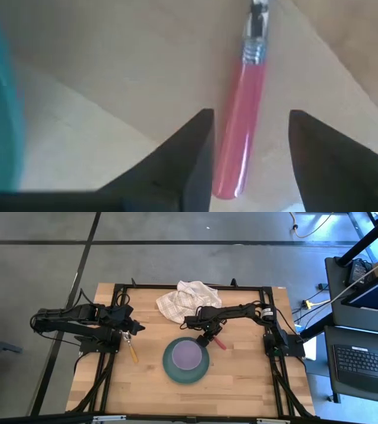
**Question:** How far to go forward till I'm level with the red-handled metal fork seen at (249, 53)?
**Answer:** Approx. 3.3 centimeters.

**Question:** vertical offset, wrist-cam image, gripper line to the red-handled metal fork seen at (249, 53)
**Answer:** Up: 1.6 centimeters.

